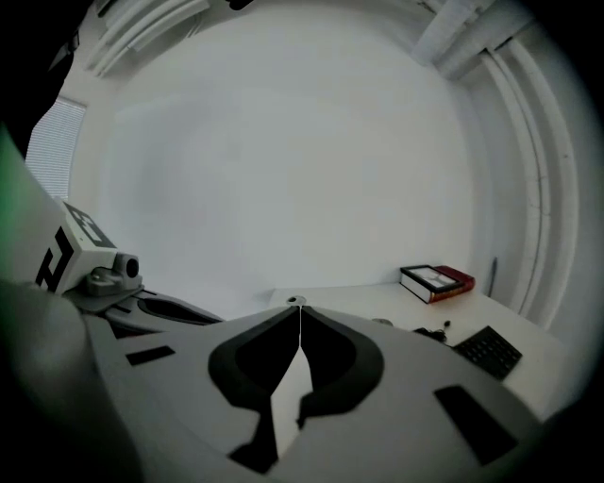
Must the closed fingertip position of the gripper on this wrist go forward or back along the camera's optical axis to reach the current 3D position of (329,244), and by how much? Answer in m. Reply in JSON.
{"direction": "forward", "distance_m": 0.397}

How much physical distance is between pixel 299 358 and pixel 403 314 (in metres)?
0.302

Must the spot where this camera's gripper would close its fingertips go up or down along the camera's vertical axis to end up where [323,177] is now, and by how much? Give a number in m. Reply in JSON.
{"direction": "up", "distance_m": 0.265}

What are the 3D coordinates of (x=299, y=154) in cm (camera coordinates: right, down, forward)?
(-0.8, -29.8, 45.8)

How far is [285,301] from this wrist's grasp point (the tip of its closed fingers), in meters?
0.372

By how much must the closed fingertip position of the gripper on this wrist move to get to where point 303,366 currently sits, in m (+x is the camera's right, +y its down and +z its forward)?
(0.010, 0.187, 0.107)

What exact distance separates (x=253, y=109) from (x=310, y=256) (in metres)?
0.618

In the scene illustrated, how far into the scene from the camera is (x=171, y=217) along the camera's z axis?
50.3 centimetres

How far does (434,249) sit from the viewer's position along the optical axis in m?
0.486

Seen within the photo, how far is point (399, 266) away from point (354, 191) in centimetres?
34.9

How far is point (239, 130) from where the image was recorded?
0.443m

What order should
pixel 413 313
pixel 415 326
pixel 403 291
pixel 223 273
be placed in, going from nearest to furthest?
1. pixel 415 326
2. pixel 413 313
3. pixel 403 291
4. pixel 223 273

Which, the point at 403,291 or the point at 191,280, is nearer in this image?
the point at 403,291

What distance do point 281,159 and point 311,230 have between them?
27.5 centimetres

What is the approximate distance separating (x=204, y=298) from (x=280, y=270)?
1.335ft

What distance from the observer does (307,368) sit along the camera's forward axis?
209mm

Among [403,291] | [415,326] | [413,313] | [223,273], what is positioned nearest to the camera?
[415,326]

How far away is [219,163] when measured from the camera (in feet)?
1.525

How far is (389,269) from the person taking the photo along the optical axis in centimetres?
50.6

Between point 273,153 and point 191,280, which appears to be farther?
point 191,280

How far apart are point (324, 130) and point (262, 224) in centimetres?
41.0

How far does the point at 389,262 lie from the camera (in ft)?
1.649

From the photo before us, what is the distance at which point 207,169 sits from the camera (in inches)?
18.42

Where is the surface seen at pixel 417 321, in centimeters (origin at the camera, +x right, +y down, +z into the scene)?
(30.6, 21.8, 28.2)

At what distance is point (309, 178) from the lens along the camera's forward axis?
1.545ft

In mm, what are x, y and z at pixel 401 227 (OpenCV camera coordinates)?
(385, -42, 483)
